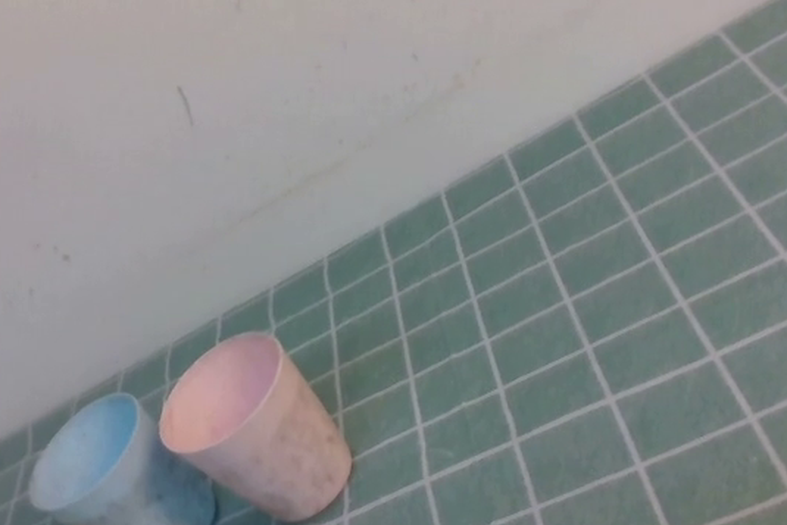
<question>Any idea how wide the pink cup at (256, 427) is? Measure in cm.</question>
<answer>6.5</answer>
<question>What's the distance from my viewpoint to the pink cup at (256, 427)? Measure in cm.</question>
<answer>41.0</answer>
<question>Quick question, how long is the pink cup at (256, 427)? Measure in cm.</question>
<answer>10.3</answer>
